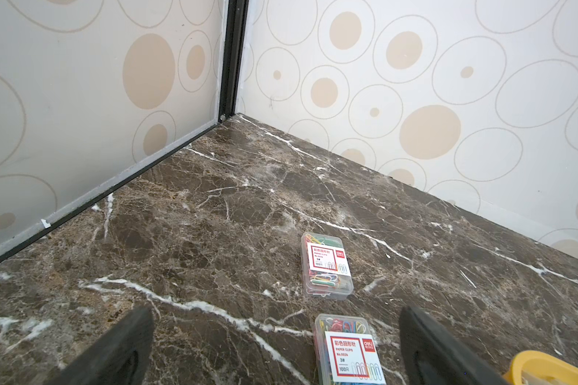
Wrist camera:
What advance is still needed to bring the fingertips level with the yellow plastic tray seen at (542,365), in meters?
Answer:
0.056 metres
By how much, and which way, is the yellow plastic tray off to the side of the gripper, in meters?
Answer:
0.225 metres to the right
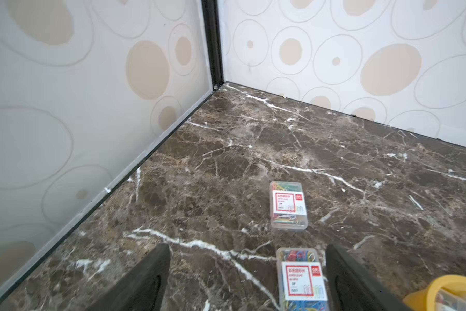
What advance is still needed to bring the fingertips level with the yellow plastic tray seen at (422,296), in meters?
Answer:
0.032 metres
By how much, and which way, is the yellow plastic tray off to the side of the gripper, in meters?
Answer:
0.175 metres to the right
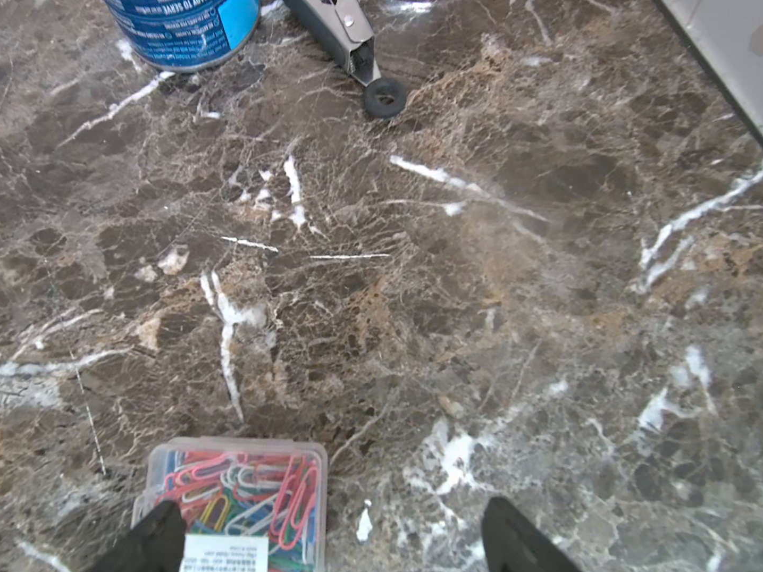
What advance is still needed to bring the fingertips level with the small black wheel, in meters?
Answer:
0.165 metres
By how much, and which way, is the box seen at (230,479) off to the side of the gripper, in meters?
Answer:
0.041 metres to the left
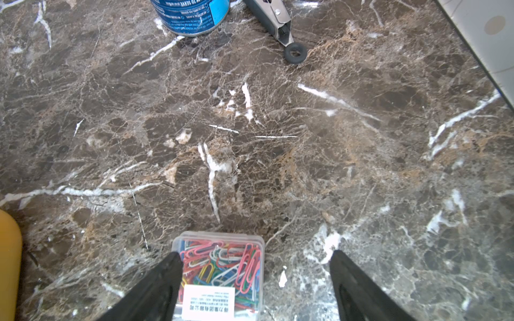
What advance is still needed to bring the fingertips level with the blue-labelled can seen at (191,18), in meters?
Answer:
0.159 metres
By how much, and which way, is the blue-labelled can seen at (191,18) off to the side of the gripper, in meters?
Answer:
0.067 metres to the left
